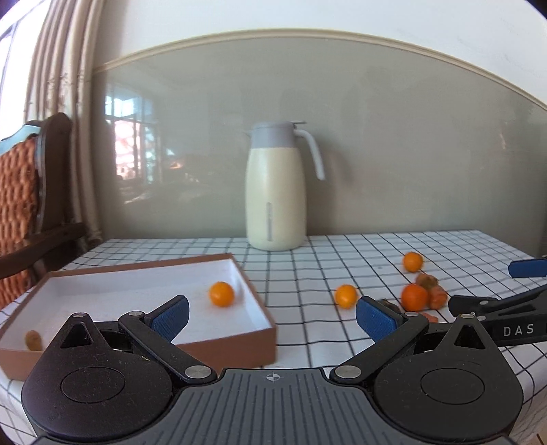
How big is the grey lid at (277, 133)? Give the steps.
Actual span ≈ 9.2 cm
Opposite edges: (250, 135), (294, 133)
Apparent span = √((294 − 250)² + (135 − 133)²) = 44 px
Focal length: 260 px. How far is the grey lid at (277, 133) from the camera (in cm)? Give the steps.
Depth = focal length × actual span / apparent span = 260 × 9.2 / 44 = 54.4 cm
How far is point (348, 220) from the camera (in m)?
0.68
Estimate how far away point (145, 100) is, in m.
0.59
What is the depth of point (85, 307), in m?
0.30
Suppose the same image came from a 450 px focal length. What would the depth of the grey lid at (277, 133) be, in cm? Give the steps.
Depth = focal length × actual span / apparent span = 450 × 9.2 / 44 = 94.1 cm
